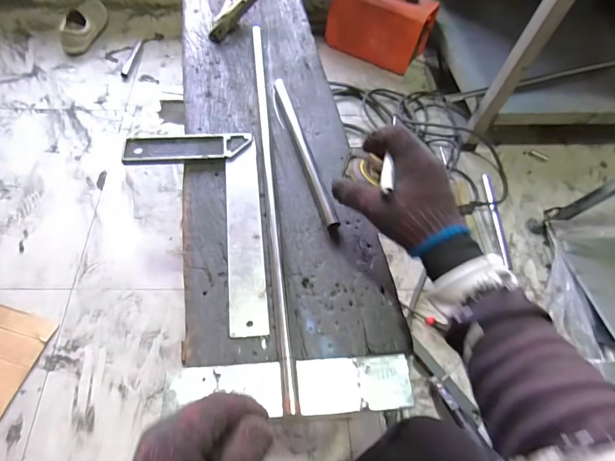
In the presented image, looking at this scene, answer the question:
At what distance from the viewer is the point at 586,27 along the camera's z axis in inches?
45.38

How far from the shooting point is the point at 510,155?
46.13 inches

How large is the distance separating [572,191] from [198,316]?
114.6 centimetres

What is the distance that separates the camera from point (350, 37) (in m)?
1.320

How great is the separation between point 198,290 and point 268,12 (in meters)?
0.607

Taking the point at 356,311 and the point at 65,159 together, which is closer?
the point at 356,311

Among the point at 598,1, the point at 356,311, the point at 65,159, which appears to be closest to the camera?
the point at 356,311

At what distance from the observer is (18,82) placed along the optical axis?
1102 millimetres

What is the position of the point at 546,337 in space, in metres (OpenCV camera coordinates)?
(0.184, 0.083, 0.309)

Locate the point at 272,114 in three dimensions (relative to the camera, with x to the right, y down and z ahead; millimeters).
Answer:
(-58, -185, 595)

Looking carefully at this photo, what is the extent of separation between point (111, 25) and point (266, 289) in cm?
135.1

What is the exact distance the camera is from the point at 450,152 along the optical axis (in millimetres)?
1145

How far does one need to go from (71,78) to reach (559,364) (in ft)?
4.558

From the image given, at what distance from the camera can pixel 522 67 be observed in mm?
942

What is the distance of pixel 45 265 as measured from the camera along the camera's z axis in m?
0.815

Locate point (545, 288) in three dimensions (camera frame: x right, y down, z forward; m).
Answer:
(0.563, 0.138, 0.950)

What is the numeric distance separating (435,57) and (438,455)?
51.97 inches

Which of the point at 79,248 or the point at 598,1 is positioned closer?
the point at 79,248

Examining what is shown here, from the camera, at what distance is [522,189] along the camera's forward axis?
110.9 centimetres

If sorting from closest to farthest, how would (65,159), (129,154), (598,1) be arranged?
1. (129,154)
2. (65,159)
3. (598,1)

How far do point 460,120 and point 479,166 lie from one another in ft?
0.596

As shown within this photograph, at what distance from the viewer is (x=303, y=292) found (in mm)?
444

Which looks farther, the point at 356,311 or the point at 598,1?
the point at 598,1
